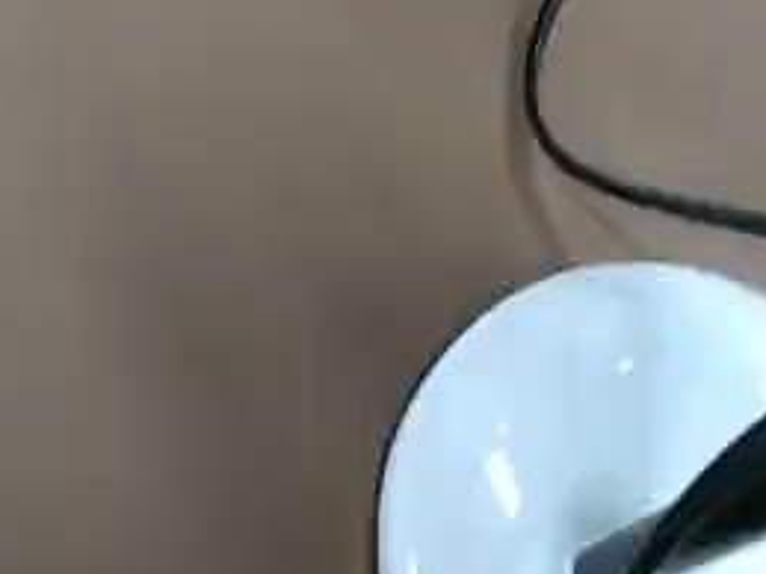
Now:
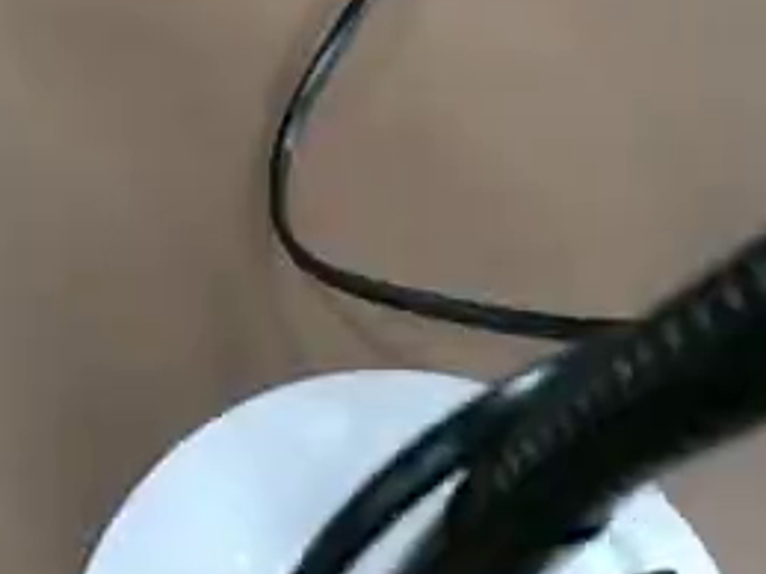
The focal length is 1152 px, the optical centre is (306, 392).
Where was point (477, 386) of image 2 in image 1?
[716, 278]
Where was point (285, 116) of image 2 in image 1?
[537, 22]
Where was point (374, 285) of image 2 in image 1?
[620, 184]
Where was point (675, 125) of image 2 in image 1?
out of view
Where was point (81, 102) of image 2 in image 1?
[358, 10]
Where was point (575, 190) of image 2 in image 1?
out of view
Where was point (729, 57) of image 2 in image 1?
out of view
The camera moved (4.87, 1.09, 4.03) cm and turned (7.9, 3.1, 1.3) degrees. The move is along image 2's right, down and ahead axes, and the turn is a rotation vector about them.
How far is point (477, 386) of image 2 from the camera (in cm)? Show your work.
Same point in image 1: (716, 278)
Lens distortion: small
With the camera's turn undone = (716, 278) rotated by (-7.9, -3.1, -1.3) degrees = (644, 429)
Disparity in x = 644 − 477 = 167 px
Pixels from centre = 644 − 306 = 338 px
Depth = (focal length × move right − pixels from centre × move ahead) / disparity = (1152 × 4.87 − 338 × 4.03) / 167 = (5610.24 − 1362.14) / 167 = 4248.1 / 167 = 25.4 cm
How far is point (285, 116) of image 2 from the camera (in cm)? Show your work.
Same point in image 1: (537, 22)
Lens distortion: small
With the camera's turn undone = (537, 22) rotated by (-7.9, -3.1, -1.3) degrees = (460, 189)
Disparity in x = 460 − 285 = 175 px
Pixels from centre = 460 − 306 = 154 px
Depth = (focal length × move right − pixels from centre × move ahead) / disparity = (1152 × 4.87 − 154 × 4.03) / 175 = (5610.24 − 620.62) / 175 = 4989.62 / 175 = 28.5 cm
